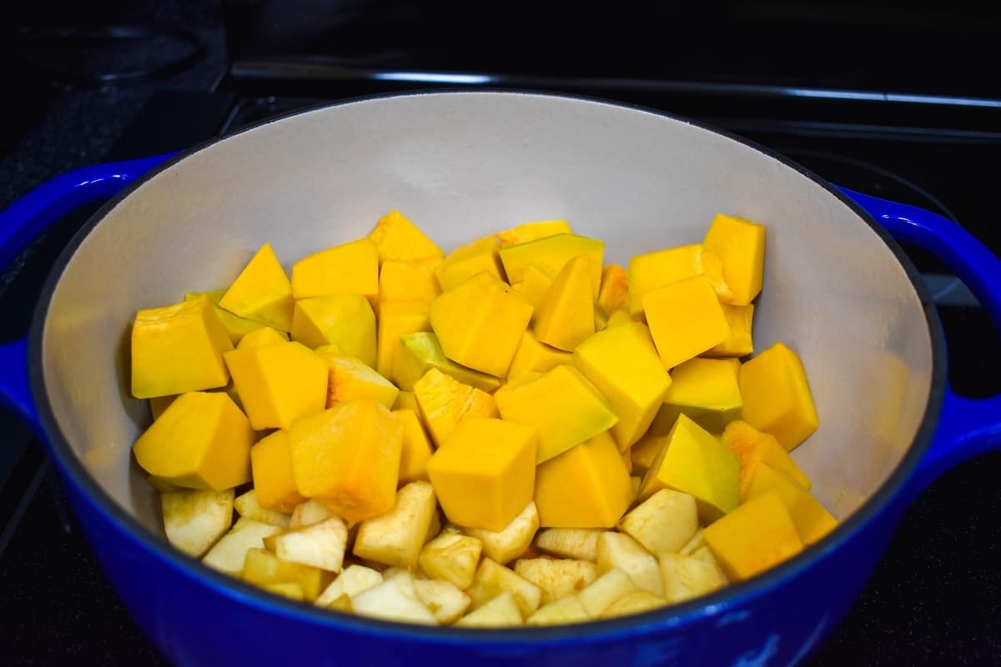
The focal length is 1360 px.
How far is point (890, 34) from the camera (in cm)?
65.4
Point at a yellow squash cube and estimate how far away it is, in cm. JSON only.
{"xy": [626, 377], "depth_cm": 45.9}
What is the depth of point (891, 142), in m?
0.661
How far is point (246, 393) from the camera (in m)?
0.462
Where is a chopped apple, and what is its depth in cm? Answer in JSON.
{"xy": [284, 573], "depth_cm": 41.2}
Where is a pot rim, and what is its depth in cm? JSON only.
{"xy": [490, 635], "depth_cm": 33.0}
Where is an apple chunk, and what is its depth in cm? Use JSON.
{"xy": [662, 521], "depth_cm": 43.6}
